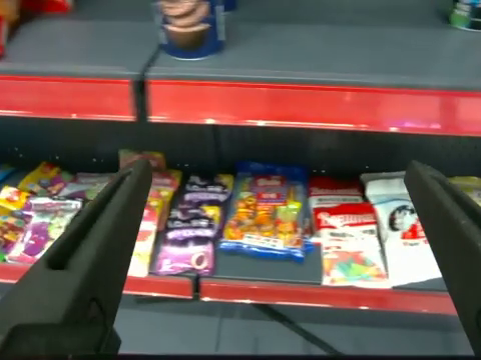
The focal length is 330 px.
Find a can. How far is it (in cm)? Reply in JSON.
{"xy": [190, 20], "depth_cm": 31.3}
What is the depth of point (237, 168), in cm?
75.8
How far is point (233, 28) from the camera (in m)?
0.396
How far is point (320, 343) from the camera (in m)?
0.915
